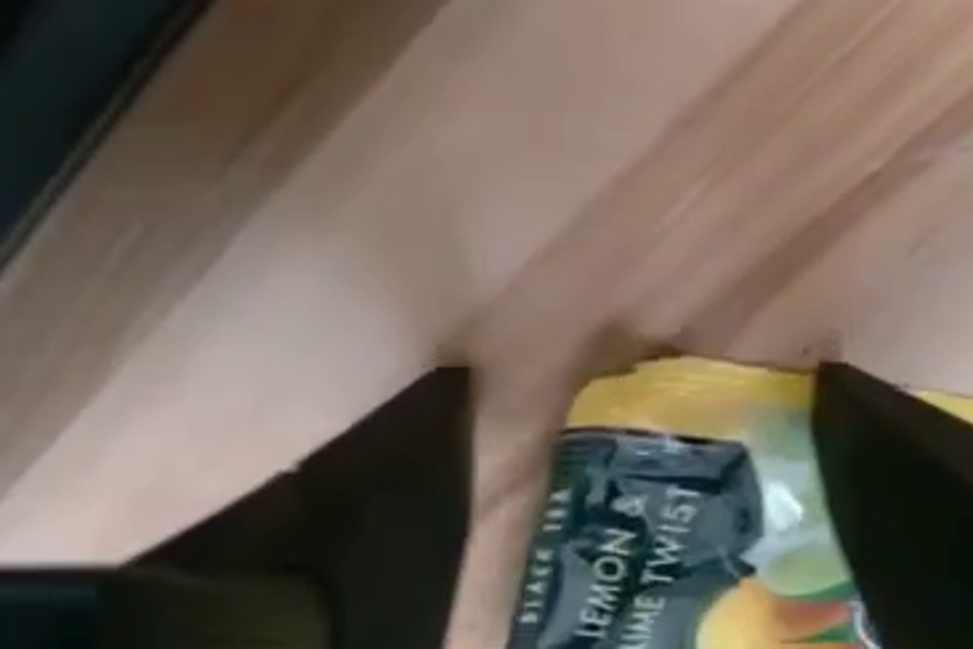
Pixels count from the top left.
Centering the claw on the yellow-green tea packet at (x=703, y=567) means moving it 0cm right and 1cm down.
